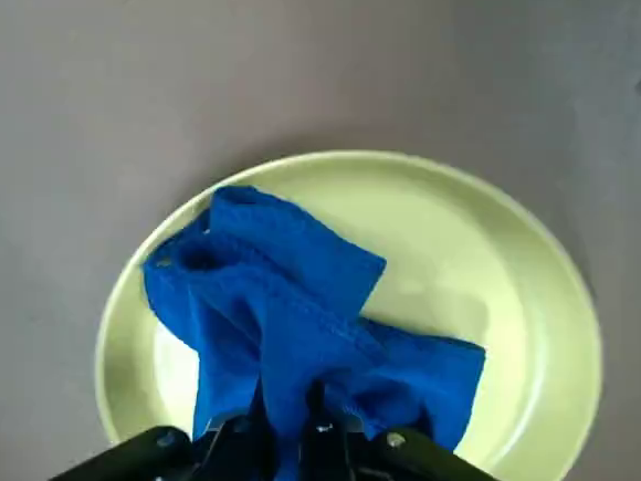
From where the camera stands, is the blue cloth at <294, 303> or the yellow plate at <515, 337> closer?
Answer:
the blue cloth
What's the length of the vector from the blue cloth at <294, 303> to the yellow plate at <515, 337>?
Answer:
approx. 9.4 centimetres
Measure how far the spot at pixel <122, 321> and the spot at pixel <279, 399> are from each other.
Answer:
approx. 8.2 centimetres
Depth to the spot at pixel <144, 152>, please.
Answer:
approx. 15.1 centimetres
Please determine how far apart the spot at pixel <182, 442> and the spot at pixel <314, 241> are.
Answer:
approx. 6.4 centimetres
How far away does the spot at pixel <52, 13> sit from the point where this was shot?
Answer:
approx. 13.8 centimetres
